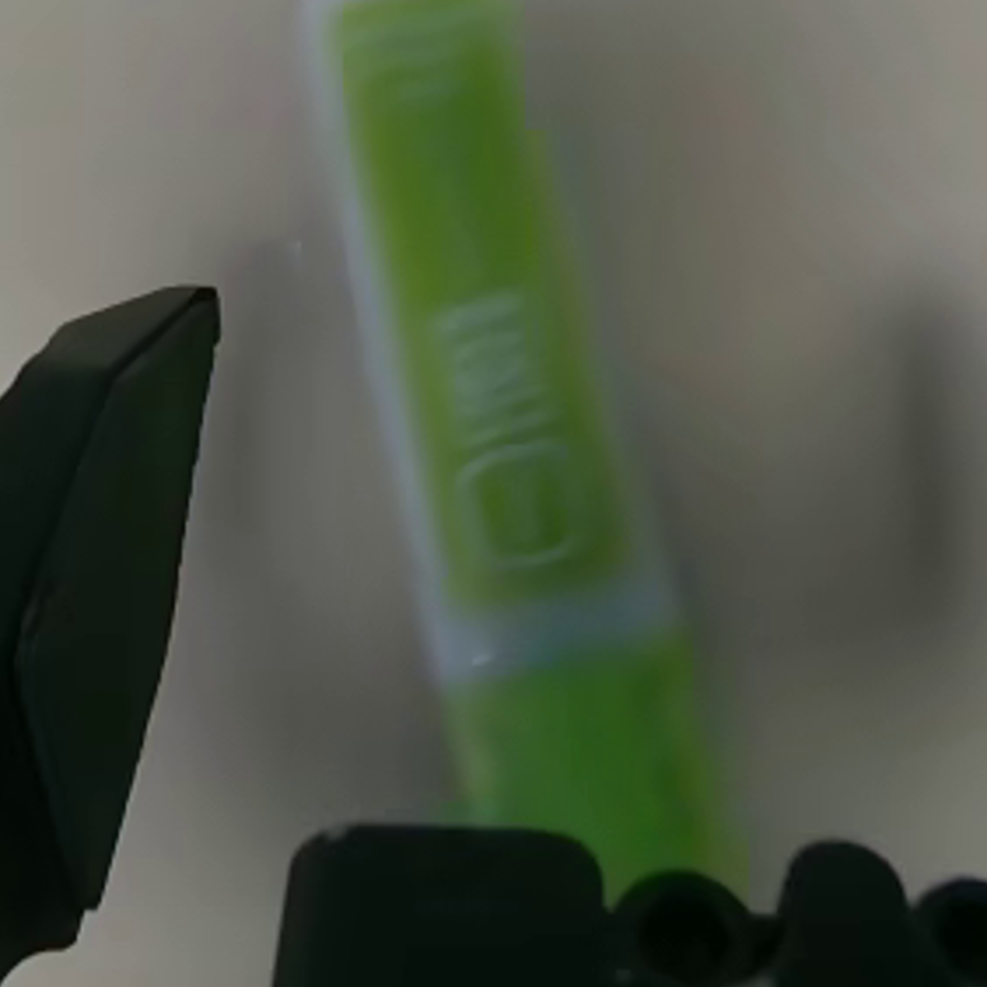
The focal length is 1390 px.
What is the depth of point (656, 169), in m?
0.15
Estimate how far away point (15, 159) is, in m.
0.15
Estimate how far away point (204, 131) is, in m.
0.15
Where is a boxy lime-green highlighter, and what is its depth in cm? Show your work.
Pixel: (544, 579)
Edge pixels: (388, 444), (610, 393)
Size in pixels = √((610 − 388)² + (444 − 393)²) = 228 px
Real size ≈ 2.3 cm
Distance = focal length × real size / size in pixels = 1390 × 2.3 / 228 = 14.0 cm
